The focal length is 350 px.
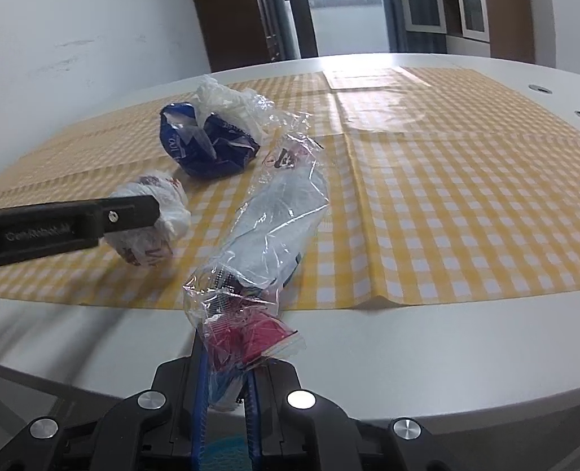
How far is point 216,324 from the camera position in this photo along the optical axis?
4.35 inches

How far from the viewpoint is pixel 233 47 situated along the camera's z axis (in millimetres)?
2378

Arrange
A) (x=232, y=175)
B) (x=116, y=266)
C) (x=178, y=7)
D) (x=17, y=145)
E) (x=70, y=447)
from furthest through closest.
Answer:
(x=178, y=7)
(x=17, y=145)
(x=232, y=175)
(x=116, y=266)
(x=70, y=447)

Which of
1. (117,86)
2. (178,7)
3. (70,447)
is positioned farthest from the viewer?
(178,7)

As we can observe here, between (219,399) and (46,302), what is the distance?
204 millimetres

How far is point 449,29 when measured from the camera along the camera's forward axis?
86.70 inches

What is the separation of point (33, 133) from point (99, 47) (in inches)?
22.98

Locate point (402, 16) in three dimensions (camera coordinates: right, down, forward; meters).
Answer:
(1.055, -1.868, 2.467)

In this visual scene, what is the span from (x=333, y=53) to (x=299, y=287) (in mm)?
3358

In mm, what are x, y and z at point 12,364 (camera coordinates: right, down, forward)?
(-183, 88, 167)

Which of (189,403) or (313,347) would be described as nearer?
(189,403)

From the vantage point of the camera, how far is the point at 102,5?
116.5 centimetres

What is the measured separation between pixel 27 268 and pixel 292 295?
0.842 ft

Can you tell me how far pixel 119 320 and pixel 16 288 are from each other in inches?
5.49

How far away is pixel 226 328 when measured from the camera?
0.359ft

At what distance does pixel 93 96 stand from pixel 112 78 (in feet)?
0.590

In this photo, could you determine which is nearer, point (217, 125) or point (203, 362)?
point (203, 362)

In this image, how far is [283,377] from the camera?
9.7 cm

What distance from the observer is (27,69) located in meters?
0.814

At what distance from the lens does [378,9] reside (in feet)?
8.787

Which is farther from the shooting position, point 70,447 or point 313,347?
point 313,347

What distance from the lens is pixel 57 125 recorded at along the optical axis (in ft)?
3.233

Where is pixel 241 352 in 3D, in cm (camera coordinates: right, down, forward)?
(-1.4, 3.6, 10.3)
